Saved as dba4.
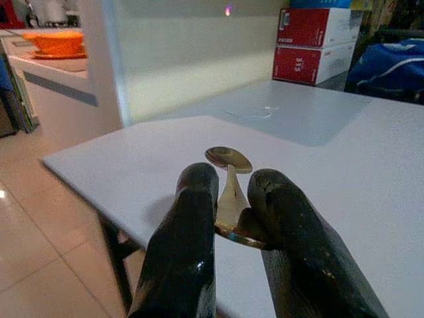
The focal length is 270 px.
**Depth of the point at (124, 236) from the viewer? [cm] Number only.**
27.6

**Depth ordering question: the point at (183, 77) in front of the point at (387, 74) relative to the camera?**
Yep.

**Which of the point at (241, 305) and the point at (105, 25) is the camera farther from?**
point at (105, 25)

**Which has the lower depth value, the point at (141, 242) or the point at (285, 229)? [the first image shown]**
point at (285, 229)

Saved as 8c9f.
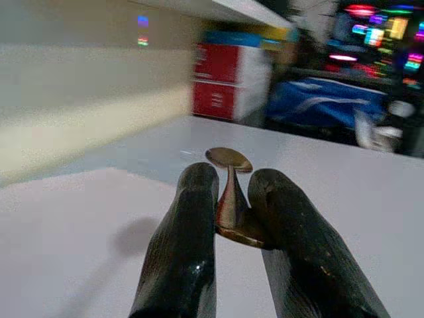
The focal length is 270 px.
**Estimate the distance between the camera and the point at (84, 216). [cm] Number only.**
31.9

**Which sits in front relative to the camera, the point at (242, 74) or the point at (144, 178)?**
point at (144, 178)

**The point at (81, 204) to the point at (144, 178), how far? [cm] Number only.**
10.0

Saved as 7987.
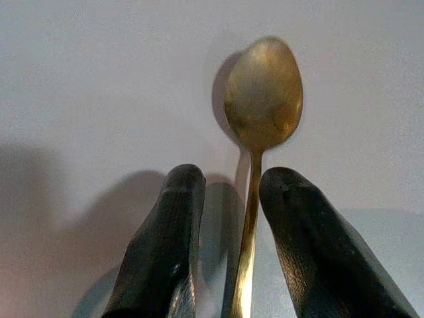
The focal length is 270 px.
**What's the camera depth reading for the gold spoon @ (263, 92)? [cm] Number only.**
12.9

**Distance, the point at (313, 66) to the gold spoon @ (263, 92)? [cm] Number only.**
3.5

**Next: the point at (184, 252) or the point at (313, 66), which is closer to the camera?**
point at (184, 252)

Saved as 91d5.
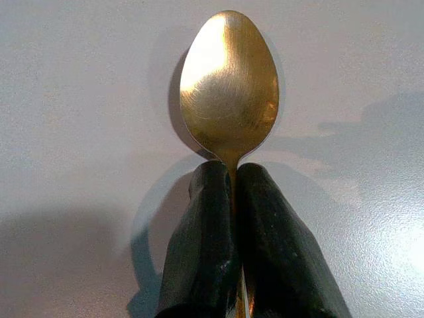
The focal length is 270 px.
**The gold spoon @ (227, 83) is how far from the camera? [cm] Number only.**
10.6

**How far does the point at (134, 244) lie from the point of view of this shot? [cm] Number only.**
9.9

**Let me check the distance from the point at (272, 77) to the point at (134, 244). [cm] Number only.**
8.5

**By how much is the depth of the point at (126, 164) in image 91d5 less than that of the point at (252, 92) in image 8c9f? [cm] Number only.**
77.8

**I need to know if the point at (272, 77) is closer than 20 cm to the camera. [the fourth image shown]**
Yep.

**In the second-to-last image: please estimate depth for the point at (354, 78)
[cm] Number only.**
14.3

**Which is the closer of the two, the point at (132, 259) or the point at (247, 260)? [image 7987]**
point at (132, 259)

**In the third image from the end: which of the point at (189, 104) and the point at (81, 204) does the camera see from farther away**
point at (189, 104)

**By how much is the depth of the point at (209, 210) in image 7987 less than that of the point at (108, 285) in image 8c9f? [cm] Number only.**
12.1

